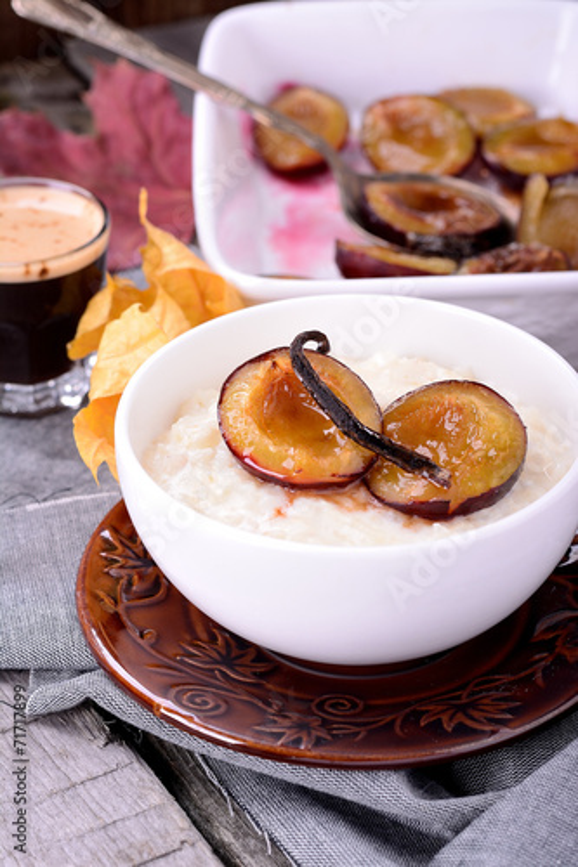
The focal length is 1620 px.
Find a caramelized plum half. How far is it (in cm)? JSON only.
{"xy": [452, 446], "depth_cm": 41.2}
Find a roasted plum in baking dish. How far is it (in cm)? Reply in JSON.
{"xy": [434, 217], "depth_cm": 58.9}
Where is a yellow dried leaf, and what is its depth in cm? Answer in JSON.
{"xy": [141, 330], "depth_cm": 48.0}
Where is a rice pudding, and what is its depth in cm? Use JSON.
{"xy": [353, 505], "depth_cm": 40.2}
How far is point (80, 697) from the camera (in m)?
0.418
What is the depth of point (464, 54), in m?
0.698
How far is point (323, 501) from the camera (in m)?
0.400
